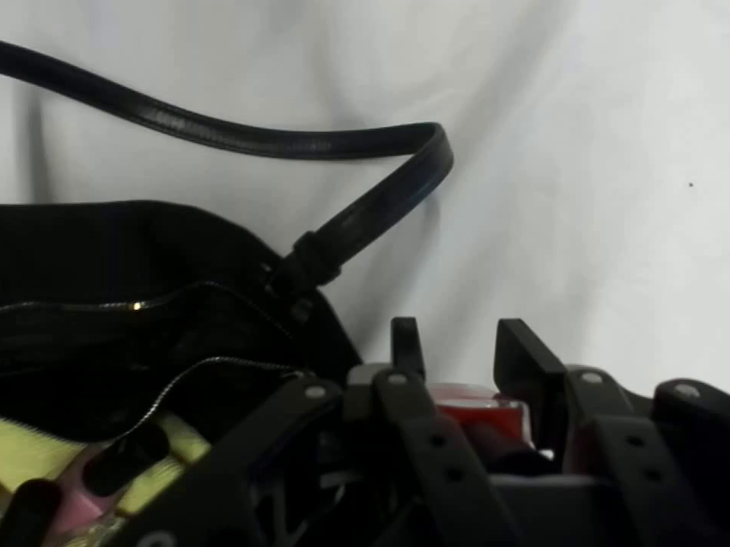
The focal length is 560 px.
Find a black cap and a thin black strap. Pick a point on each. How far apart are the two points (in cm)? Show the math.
Black cap: at (138, 450), depth ≈ 23.1 cm
Thin black strap: at (328, 245), depth ≈ 19.4 cm
Gap across the image ≈ 11.6 cm
Depth gap = 23.1 − 19.4 = 3.7 cm
Distance = √(gap across the image² + depth gap²) = √(11.6² + 3.7²) = 12.2 cm
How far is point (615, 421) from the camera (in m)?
0.103
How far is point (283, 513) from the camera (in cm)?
10.4
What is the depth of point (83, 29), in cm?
27.7
